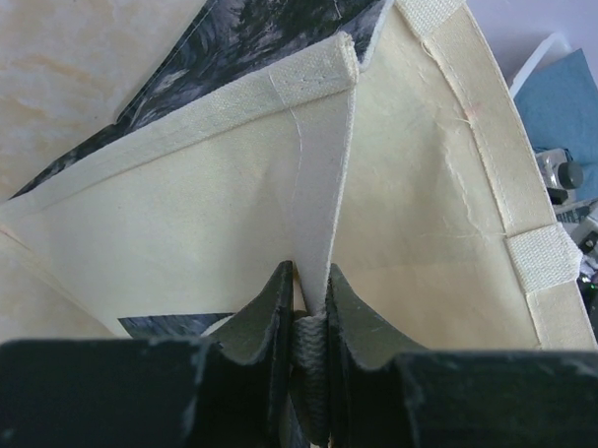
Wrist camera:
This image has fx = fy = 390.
### Next, the distance between point (390, 431) and point (129, 86). Give it in centimetres.
approximately 43.2 centimeters

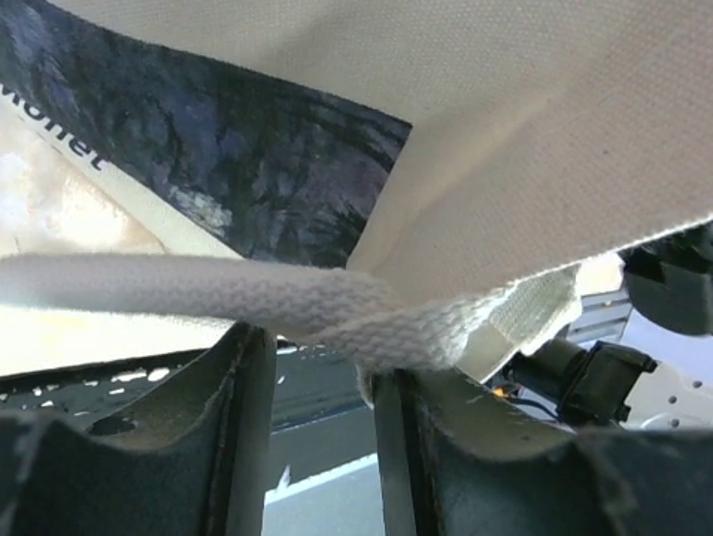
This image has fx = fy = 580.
### Next, the distance between point (331, 390) and point (382, 359). Give it in centimetres.
approximately 33.8 centimeters

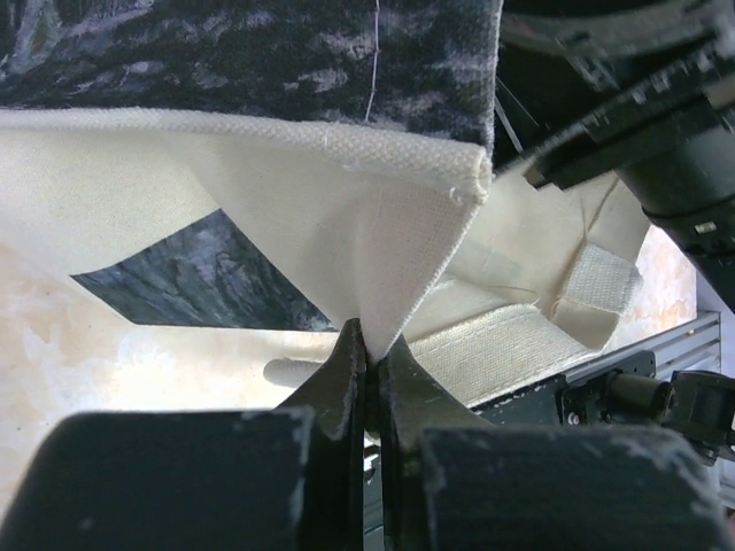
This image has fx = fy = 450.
### Next, the distance between point (78, 330) and point (239, 356). Give it in centimetres.
approximately 9.8 centimeters

